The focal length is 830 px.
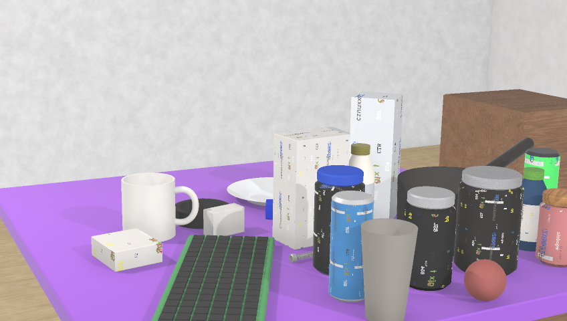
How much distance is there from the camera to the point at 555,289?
110.0 cm

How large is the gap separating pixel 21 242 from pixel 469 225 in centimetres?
67.0

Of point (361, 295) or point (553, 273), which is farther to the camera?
point (553, 273)

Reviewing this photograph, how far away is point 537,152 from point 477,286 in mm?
350

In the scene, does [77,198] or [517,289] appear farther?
[77,198]

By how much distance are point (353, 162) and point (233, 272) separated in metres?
0.295

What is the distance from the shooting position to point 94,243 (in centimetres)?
118.1

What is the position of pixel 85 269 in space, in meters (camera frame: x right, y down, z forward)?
(-0.273, 0.150, 1.142)

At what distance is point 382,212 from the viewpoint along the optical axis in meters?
1.357

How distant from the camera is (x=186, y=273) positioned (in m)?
1.088

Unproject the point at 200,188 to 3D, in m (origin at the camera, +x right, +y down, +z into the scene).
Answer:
(-0.155, 0.053, 1.555)

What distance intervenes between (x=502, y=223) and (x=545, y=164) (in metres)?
0.219

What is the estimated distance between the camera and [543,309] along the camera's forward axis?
107.5 cm

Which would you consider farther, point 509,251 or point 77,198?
point 77,198

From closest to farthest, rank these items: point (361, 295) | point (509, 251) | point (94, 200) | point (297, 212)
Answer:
point (361, 295), point (509, 251), point (297, 212), point (94, 200)

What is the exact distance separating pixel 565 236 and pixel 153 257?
0.580m

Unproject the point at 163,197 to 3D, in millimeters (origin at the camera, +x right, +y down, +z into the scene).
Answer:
(-181, 56, 1246)

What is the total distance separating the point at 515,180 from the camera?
1.112 metres

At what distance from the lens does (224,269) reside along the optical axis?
110.4cm

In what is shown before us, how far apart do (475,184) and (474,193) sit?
1.3 centimetres

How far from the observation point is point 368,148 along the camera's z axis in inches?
50.38

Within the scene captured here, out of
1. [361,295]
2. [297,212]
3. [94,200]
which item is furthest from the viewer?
[94,200]

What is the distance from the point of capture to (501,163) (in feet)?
4.488
